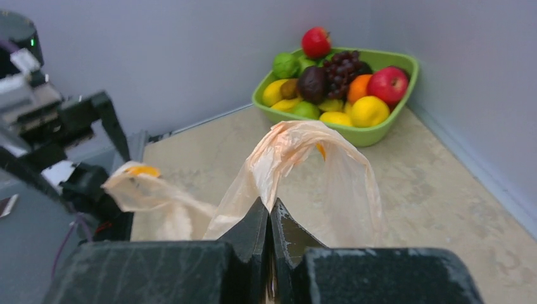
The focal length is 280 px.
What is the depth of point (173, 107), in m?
0.831
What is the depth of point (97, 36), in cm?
65.2
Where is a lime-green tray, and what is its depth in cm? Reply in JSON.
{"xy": [362, 136], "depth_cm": 55.5}
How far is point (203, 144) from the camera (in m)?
0.756
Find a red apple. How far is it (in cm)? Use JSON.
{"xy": [316, 42], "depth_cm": 69.8}
